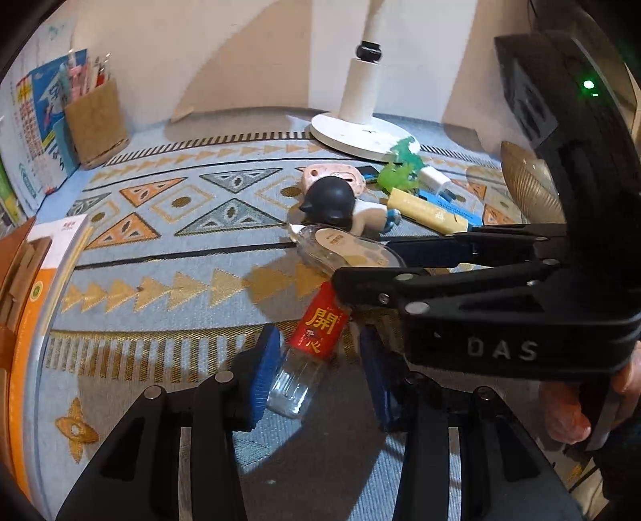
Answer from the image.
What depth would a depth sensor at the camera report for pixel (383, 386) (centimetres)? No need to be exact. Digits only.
7
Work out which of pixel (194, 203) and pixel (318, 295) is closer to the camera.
pixel (318, 295)
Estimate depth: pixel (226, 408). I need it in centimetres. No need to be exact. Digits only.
6
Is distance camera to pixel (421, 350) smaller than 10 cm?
yep
